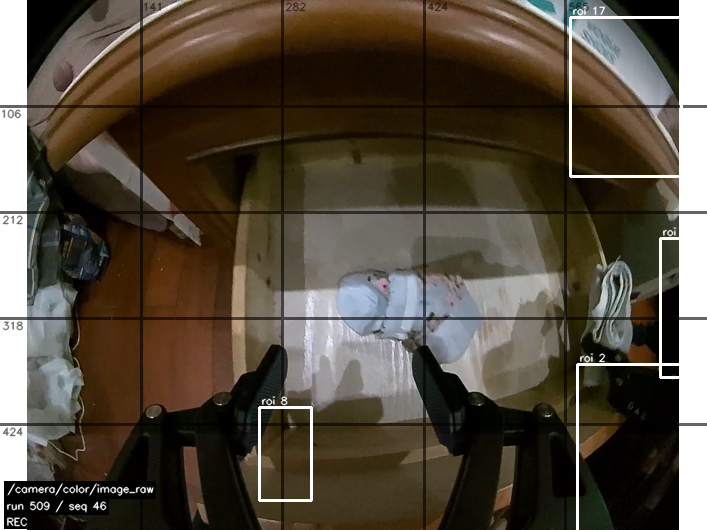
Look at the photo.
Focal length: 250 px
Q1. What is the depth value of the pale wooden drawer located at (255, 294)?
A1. 16.5 cm.

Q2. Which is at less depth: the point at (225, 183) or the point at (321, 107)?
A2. The point at (321, 107).

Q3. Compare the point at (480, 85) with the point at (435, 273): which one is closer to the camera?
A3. The point at (480, 85).

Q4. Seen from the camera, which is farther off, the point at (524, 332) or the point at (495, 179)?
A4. The point at (495, 179).

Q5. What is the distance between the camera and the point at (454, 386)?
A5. 8.0 cm.

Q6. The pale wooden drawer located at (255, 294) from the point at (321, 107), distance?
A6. 12.5 cm.

